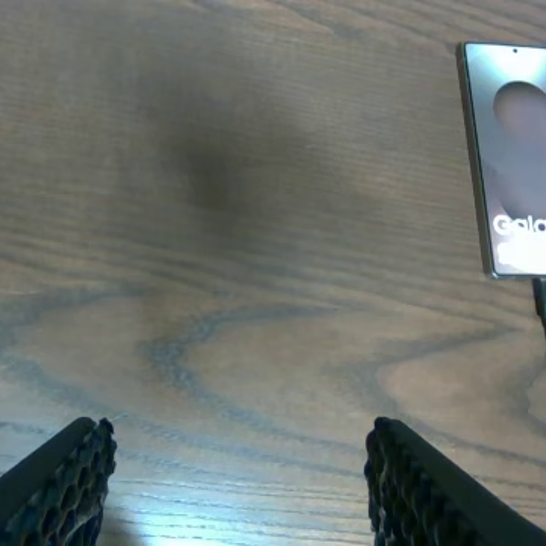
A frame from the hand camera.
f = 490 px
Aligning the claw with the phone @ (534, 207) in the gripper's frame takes 184 millimetres right and 25 millimetres down.
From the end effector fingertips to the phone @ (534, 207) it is 290 millimetres.
